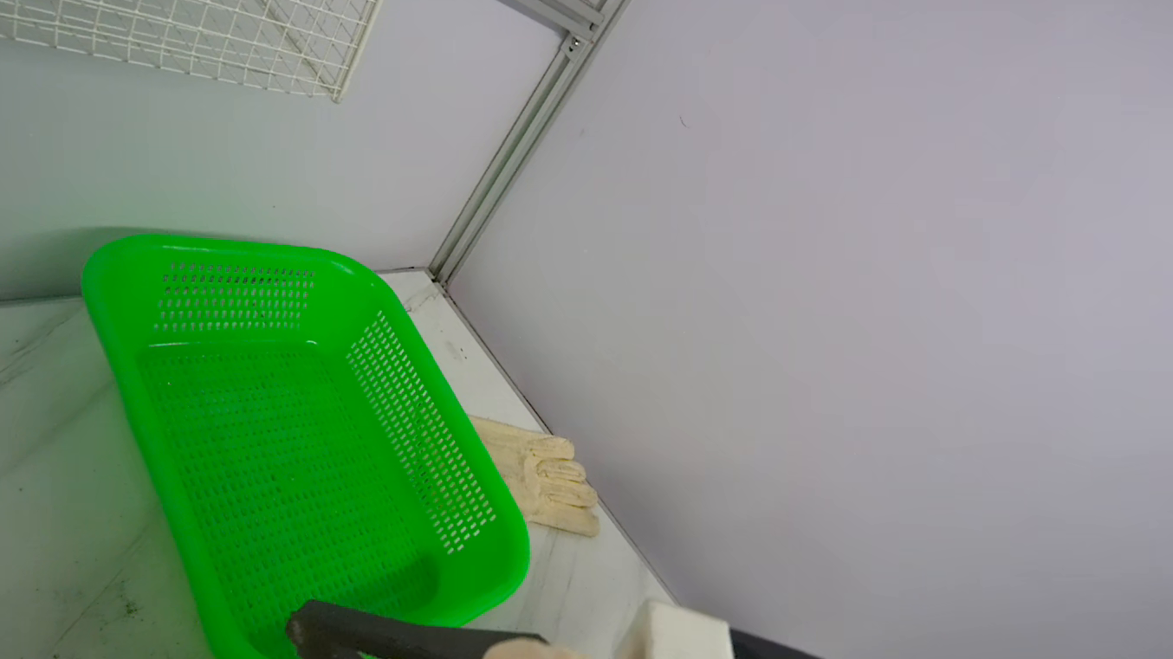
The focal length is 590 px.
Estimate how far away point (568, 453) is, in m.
0.794
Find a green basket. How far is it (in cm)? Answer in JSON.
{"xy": [331, 491], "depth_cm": 54.9}
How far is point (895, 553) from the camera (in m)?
0.679
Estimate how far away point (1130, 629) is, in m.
0.585
